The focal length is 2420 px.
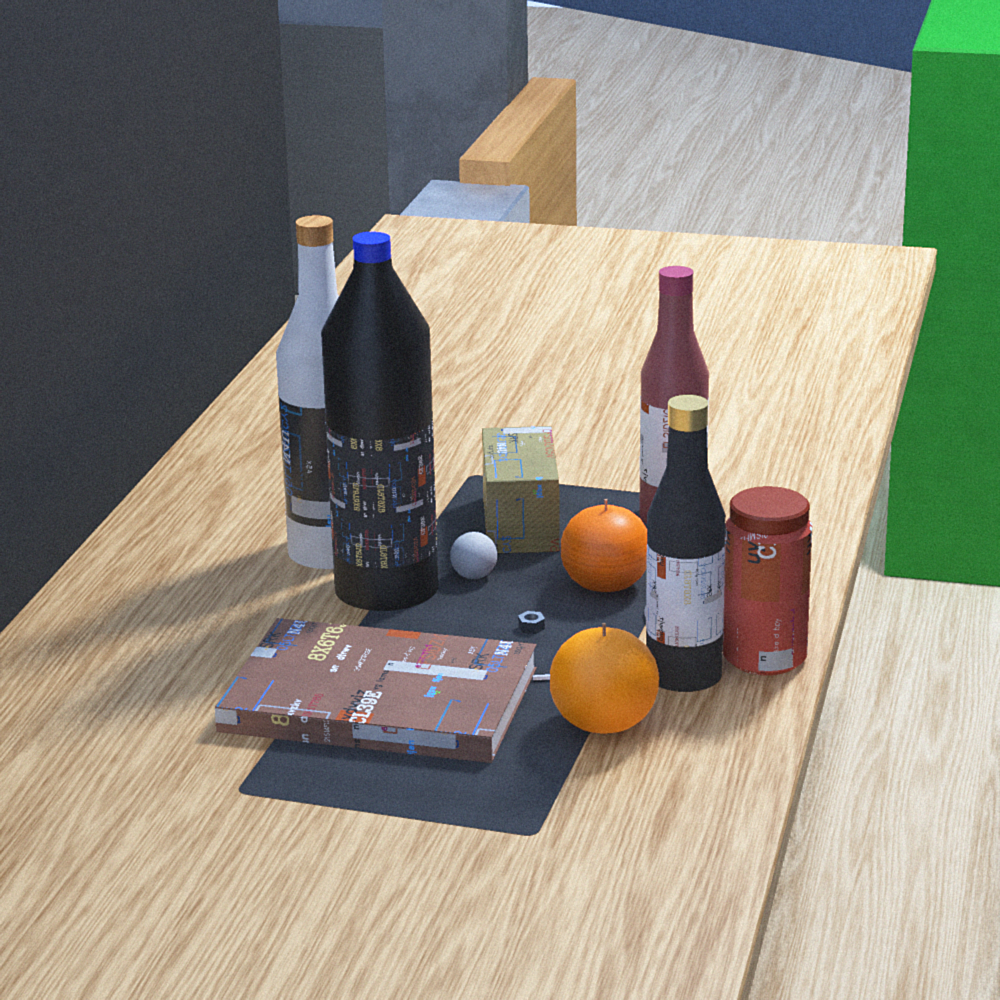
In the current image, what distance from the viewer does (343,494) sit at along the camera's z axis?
1978 millimetres

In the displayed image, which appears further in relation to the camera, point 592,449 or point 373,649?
point 592,449

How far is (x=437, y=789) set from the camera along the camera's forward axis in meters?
1.755

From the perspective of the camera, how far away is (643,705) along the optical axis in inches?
70.68

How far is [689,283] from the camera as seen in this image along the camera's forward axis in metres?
2.065

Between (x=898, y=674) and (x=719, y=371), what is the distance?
2.594 ft

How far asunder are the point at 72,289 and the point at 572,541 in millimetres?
657

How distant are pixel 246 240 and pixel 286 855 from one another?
1313 millimetres

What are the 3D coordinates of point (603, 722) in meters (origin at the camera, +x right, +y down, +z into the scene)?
(0.077, 0.165, 1.791)

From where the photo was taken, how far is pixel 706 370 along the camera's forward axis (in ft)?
6.890

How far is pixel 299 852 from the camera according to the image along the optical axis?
168.4 cm

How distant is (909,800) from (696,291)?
0.660 meters

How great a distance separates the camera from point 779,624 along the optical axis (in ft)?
6.151

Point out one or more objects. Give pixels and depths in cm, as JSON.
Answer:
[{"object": "jar", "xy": [767, 580], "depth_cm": 185.8}, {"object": "bottle", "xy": [686, 557], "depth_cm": 182.9}]

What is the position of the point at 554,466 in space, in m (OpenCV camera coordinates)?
(0.047, -0.029, 2.099)

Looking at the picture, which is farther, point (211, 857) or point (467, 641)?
point (467, 641)

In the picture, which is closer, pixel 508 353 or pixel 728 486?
pixel 728 486

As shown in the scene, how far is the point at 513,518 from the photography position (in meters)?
2.089
